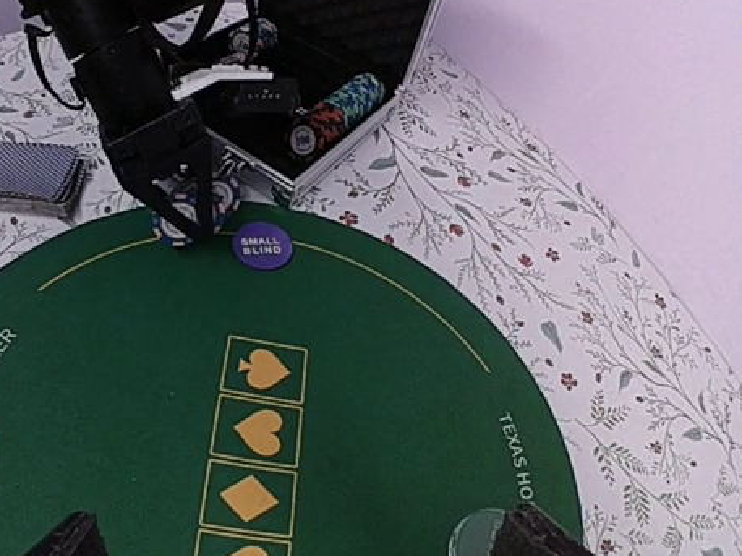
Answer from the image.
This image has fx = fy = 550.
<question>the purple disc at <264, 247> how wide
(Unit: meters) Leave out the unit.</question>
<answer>0.046</answer>
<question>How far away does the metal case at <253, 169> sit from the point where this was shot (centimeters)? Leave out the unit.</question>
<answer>45.0</answer>
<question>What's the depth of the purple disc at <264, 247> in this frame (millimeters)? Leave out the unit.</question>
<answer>427</answer>
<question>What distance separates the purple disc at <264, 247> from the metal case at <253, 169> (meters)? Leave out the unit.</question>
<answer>0.070</answer>
